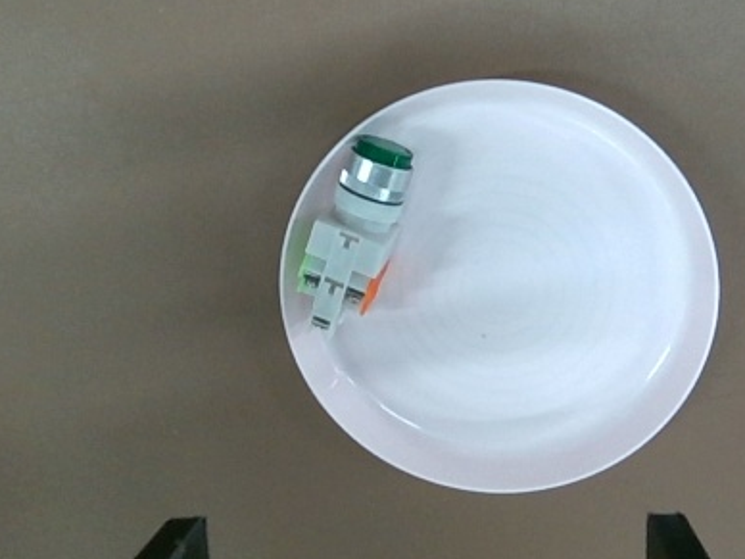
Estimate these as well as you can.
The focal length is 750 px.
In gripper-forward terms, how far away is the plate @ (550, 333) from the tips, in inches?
6.7 inches

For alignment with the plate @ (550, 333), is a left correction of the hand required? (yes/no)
no

